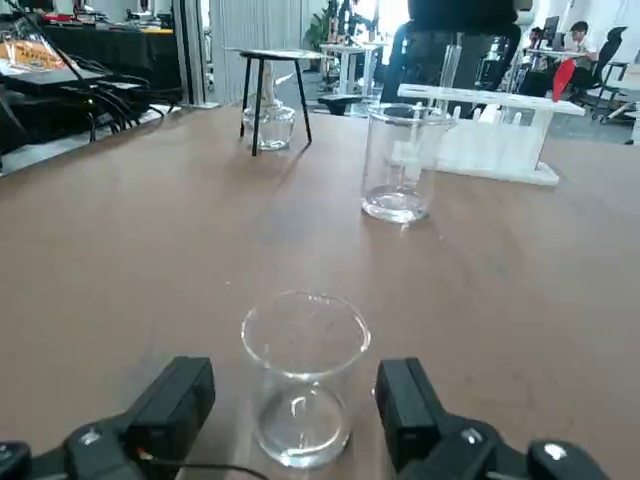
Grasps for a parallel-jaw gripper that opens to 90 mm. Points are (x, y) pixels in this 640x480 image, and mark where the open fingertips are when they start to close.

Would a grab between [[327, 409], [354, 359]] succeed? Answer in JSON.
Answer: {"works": false, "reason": "finger_hits_object"}

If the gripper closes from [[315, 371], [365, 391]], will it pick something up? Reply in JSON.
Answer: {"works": true}

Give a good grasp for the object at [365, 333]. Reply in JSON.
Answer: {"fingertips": [[330, 346], [388, 369]]}

